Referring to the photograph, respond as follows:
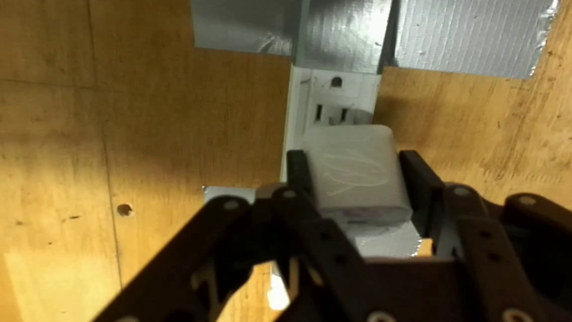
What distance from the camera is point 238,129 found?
0.22 metres

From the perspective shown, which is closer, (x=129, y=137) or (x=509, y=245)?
(x=509, y=245)

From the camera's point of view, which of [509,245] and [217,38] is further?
[217,38]

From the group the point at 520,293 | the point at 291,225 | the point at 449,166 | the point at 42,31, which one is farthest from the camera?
the point at 449,166

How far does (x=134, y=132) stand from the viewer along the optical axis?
218mm

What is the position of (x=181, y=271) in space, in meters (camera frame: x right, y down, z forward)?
(-0.025, 0.027, 0.088)

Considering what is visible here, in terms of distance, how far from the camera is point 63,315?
0.28 meters

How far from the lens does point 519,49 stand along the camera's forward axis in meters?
0.20

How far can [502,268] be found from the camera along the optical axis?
0.261 feet

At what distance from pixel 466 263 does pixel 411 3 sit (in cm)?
14.9

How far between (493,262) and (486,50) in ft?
0.51

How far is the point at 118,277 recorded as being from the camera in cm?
26.6

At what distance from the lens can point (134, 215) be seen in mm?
243

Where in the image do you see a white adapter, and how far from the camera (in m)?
(356, 172), 0.155 m

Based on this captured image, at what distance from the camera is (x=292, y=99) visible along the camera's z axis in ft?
0.60

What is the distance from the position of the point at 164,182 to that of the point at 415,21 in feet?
0.57

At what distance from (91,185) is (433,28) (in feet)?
0.73

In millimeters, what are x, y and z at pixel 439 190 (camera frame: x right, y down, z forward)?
(55, 11, 130)
